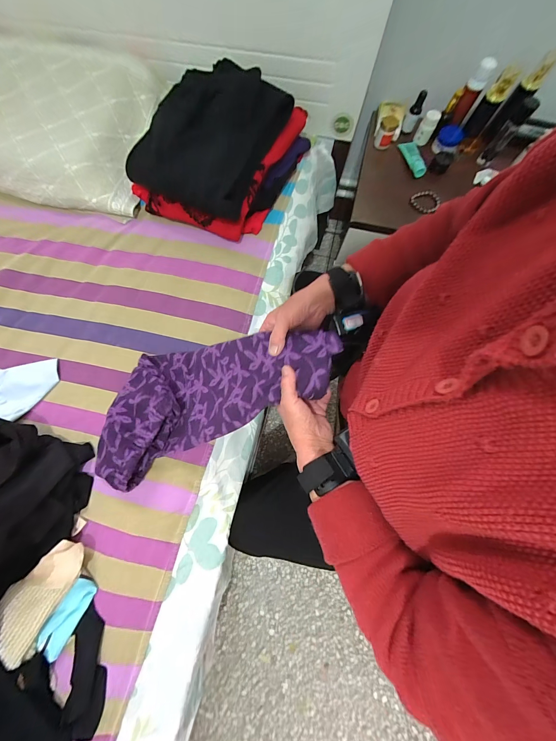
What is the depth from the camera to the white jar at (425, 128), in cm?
73.8
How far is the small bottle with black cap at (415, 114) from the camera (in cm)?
74.2
